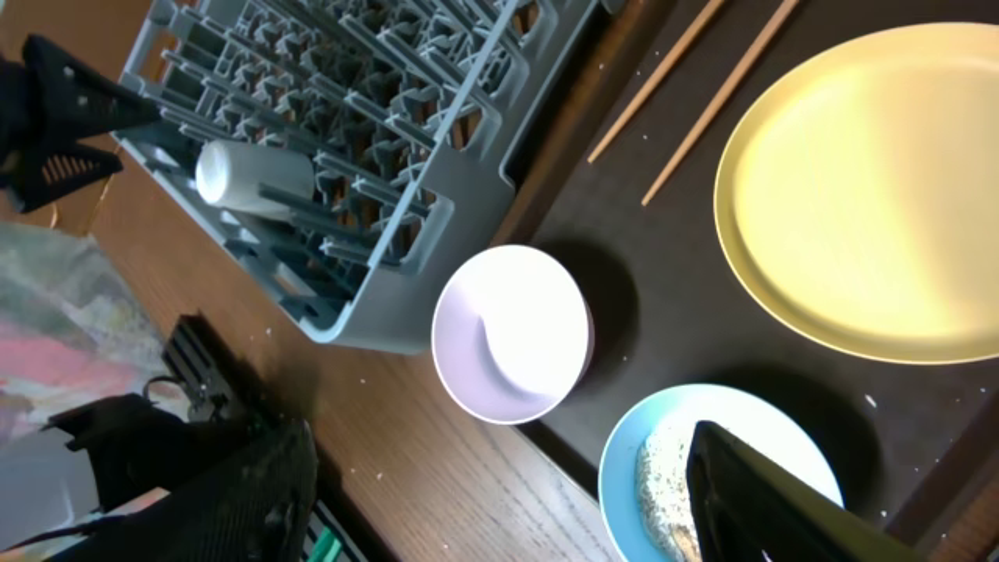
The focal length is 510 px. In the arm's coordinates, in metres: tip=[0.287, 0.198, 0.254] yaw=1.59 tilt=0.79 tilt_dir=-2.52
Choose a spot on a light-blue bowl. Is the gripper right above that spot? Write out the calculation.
Light-blue bowl: pixel (712, 403)
Spot straight below the gripper: (693, 408)
Gap right in the picture ≈ 0.010 m
Gap up in the picture ≈ 0.003 m
Picture right, in the arm's axes = (cos(yaw), sin(yaw)) = (cos(1.59), sin(1.59)) = (-0.019, 1.000)
Picture up, in the arm's axes = (-sin(yaw), cos(yaw)) = (-1.000, -0.019)
Move = gap right · picture right + gap up · picture up = 0.010 · (-0.019, 1.000) + 0.003 · (-1.000, -0.019) = (-0.003, 0.010) m
New position = tip + move = (0.287, 0.198) + (-0.003, 0.010) = (0.284, 0.208) m
Length of the move = √((-0.003)² + 0.010²) = 0.010 m
Lined up (within 0.02 m)? 0.010 < 0.02, so yes
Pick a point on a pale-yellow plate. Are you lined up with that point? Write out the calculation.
Pale-yellow plate: pixel (859, 181)
Spot straight below the gripper: (693, 408)
Gap right in the picture ≈ 0.096 m
Gap up in the picture ≈ 0.130 m
Picture right, in the arm's axes = (cos(yaw), sin(yaw)) = (cos(1.59), sin(1.59)) = (-0.019, 1.000)
Picture up, in the arm's axes = (-sin(yaw), cos(yaw)) = (-1.000, -0.019)
Move = gap right · picture right + gap up · picture up = 0.096 · (-0.019, 1.000) + 0.130 · (-1.000, -0.019) = (-0.132, 0.094) m
New position = tip + move = (0.287, 0.198) + (-0.132, 0.094) = (0.155, 0.292) m
Length of the move = √((-0.132)² + 0.094²) = 0.162 m
Lined up (within 0.02 m)? 0.162 ≥ 0.02, so no
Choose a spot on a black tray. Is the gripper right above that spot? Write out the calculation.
Black tray: pixel (684, 330)
Spot straight below the gripper: (693, 408)
Gap right in the picture ≈ -0.007 m
Gap up in the picture ≈ 0.048 m
Picture right, in the arm's axes = (cos(yaw), sin(yaw)) = (cos(1.59), sin(1.59)) = (-0.019, 1.000)
Picture up, in the arm's axes = (-sin(yaw), cos(yaw)) = (-1.000, -0.019)
Move = gap right · picture right + gap up · picture up = -0.007 · (-0.019, 1.000) + 0.048 · (-1.000, -0.019) = (-0.048, -0.008) m
New position = tip + move = (0.287, 0.198) + (-0.048, -0.008) = (0.239, 0.190) m
Length of the move = √((-0.048)² + (-0.008)²) = 0.049 m
Lined up (within 0.02 m)? 0.049 ≥ 0.02, so no
